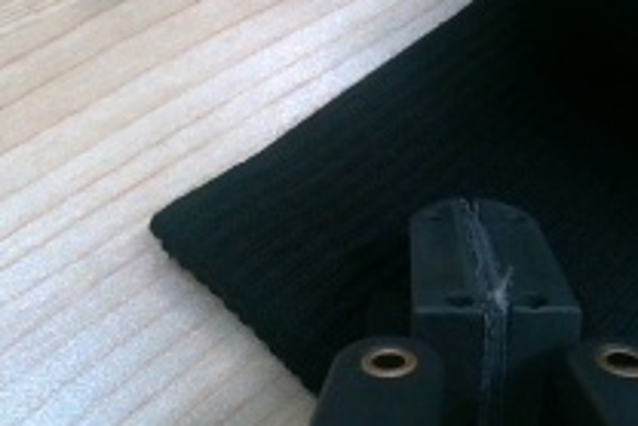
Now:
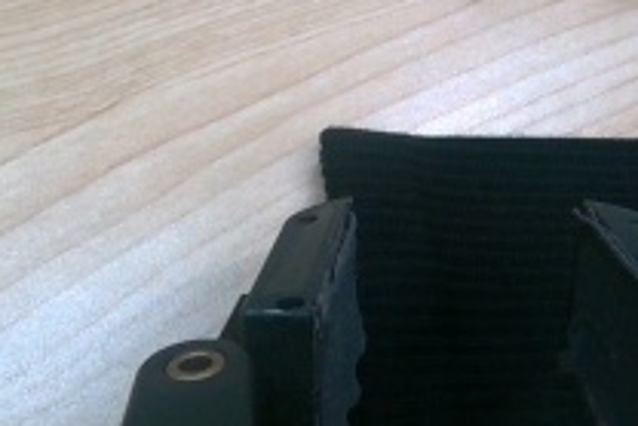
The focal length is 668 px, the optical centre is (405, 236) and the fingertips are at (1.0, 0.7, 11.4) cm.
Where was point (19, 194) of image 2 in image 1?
out of view
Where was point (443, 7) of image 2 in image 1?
[43, 32]
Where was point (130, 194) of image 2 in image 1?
out of view
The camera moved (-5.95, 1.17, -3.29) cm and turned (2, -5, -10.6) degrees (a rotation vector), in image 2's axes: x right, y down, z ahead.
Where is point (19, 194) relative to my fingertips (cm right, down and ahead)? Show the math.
Same point in image 1: out of view, so can't triangulate
Depth ~ 12.7 cm
Right of the camera = (x - centre x) * depth / focal length = (19 - 405) * 12.7 / 668 = -7.3 cm
Down from the camera = (y - centre y) * depth / focal length = (194 - 236) * 12.7 / 668 = -0.8 cm
Offset = (right, down, depth) - fingertips = (-7.3, -0.8, 12.7) - (1.0, 0.7, 11.4) = (-8.3, -1.5, 1.3) cm
Is that point where the fingertips would close? no
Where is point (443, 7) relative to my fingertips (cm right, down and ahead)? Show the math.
Same point in image 1: (43, 32)
Lens distortion: small
Without the rotation = (43, 32) rotated by (-2, 5, 10.6) degrees = (157, 10)
Shift in x = 157 - 443 = -286 px
Pixels from centre = 157 - 405 = -248 px
Depth = (focal length * move right - pixels from centre * move ahead) / shift = (668 * (-5.95) - (-248) * (-3.29)) / (-286) = (-3974.6 - 815.92) / (-286) = -4790.52 / (-286) = 16.8 cm
Right of the camera = (x - centre x) * depth / focal length = (443 - 405) * 16.8 / 668 = 1.0 cm
Down from the camera = (y - centre y) * depth / focal length = (7 - 236) * 16.8 / 668 = -5.8 cm
Offset = (right, down, depth) - fingertips = (1.0, -5.8, 16.8) - (1.0, 0.7, 11.4) = (0.0, -6.5, 5.4) cm
Is that point where the fingertips would close? no
